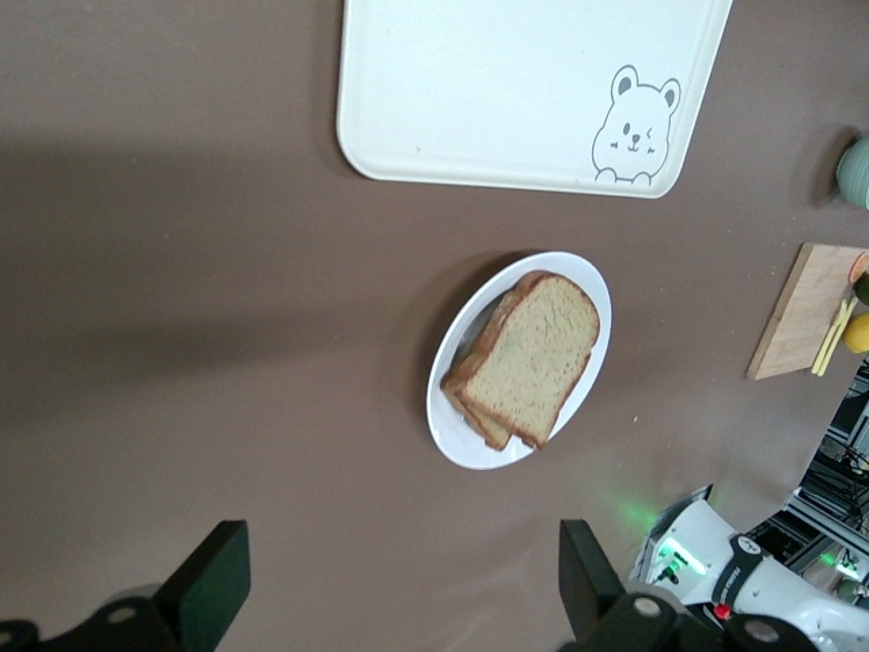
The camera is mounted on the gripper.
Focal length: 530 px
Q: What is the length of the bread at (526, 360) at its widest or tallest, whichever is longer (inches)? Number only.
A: 6.2
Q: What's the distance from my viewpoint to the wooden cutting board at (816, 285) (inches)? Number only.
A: 34.1
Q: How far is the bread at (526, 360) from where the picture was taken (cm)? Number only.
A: 45.0
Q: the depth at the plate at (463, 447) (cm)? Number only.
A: 50.2
